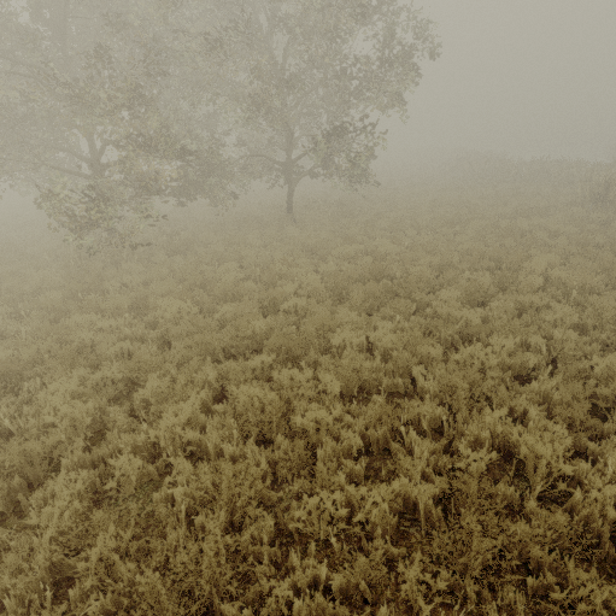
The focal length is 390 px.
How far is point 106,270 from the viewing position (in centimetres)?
1161

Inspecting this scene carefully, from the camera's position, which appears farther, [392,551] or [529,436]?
[529,436]

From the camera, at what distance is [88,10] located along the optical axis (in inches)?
517

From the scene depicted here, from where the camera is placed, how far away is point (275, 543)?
4097 millimetres

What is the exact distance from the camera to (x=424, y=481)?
452cm

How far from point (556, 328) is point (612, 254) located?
5.38 m

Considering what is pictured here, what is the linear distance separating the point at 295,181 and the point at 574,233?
36.7ft

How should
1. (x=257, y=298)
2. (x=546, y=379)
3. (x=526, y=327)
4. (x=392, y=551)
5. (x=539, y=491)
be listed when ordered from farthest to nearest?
1. (x=257, y=298)
2. (x=526, y=327)
3. (x=546, y=379)
4. (x=539, y=491)
5. (x=392, y=551)

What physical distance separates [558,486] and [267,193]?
24.2m

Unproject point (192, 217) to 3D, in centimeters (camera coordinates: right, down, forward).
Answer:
(-565, -451, 1918)

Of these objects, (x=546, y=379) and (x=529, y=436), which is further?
(x=546, y=379)

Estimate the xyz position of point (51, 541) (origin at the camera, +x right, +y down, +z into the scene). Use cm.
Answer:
(-250, 227, 409)

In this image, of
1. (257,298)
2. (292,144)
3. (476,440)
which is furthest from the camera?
(292,144)

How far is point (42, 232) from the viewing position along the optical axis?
1773 centimetres

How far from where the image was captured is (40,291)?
35.1ft

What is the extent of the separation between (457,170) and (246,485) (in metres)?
34.0

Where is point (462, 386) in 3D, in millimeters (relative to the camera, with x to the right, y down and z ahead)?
(2175, 1086, 5354)

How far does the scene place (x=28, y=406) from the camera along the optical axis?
21.3 feet

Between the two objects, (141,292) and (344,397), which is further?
(141,292)

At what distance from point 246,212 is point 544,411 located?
689 inches

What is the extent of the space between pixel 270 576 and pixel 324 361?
328 centimetres

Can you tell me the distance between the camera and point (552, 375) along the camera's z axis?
6212mm

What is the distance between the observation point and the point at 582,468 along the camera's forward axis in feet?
13.8
